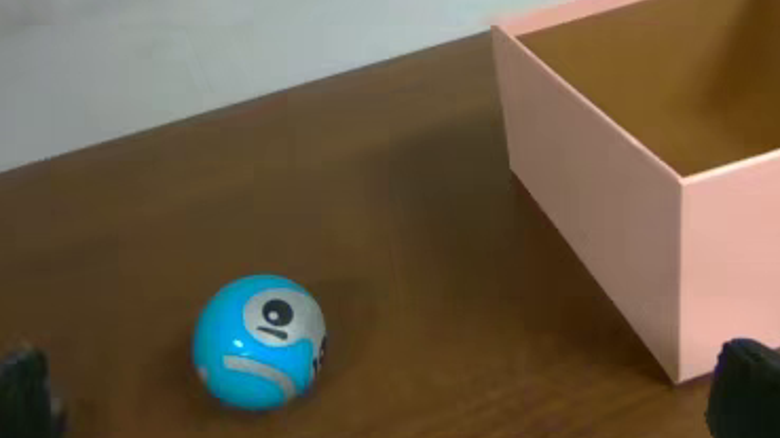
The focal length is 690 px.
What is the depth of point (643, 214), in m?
0.266
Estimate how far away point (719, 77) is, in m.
0.442
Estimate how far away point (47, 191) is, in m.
0.548
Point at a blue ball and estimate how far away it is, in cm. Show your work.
Location: (258, 343)
Opposite edges: (258, 276), (258, 409)
Size in the image = 409 - 276 = 133 px
True size ≈ 5.6 cm
Distance from the camera = focal length · true size / size in the image = 690 · 5.6 / 133 = 29.1 cm
